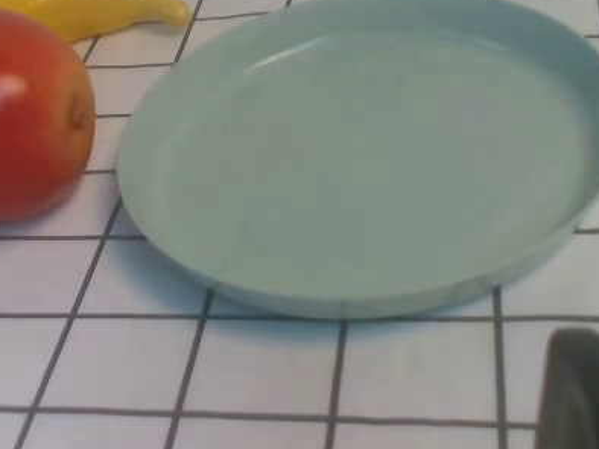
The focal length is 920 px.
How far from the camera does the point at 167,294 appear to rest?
12.99 inches

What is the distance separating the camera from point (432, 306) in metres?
0.29

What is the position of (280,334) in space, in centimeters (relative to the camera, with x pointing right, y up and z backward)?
(-0.6, -3.7, -30.7)

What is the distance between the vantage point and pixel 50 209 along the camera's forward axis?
379 millimetres

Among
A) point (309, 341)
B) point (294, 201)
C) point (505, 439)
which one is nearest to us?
point (505, 439)

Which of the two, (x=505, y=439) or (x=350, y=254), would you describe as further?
(x=350, y=254)

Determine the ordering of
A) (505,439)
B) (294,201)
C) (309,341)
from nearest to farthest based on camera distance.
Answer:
(505,439), (309,341), (294,201)

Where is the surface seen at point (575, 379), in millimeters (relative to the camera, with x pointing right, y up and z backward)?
(27, -15, -93)

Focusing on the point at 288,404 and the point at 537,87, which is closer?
the point at 288,404

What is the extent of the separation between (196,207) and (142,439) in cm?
10.3

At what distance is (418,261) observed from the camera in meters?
0.32

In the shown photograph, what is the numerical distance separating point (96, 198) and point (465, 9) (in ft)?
0.59

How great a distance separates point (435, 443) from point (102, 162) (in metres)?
0.20

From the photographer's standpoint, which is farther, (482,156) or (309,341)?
(482,156)

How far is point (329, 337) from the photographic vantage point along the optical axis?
303mm

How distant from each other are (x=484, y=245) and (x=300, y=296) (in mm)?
68

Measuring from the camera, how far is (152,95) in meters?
0.39

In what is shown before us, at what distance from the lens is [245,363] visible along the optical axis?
301 millimetres

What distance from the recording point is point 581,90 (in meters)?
0.37

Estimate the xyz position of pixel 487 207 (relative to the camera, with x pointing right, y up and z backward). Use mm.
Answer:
(67, 6, -332)

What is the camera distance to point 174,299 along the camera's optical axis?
328 mm

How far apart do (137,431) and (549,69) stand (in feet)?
0.72
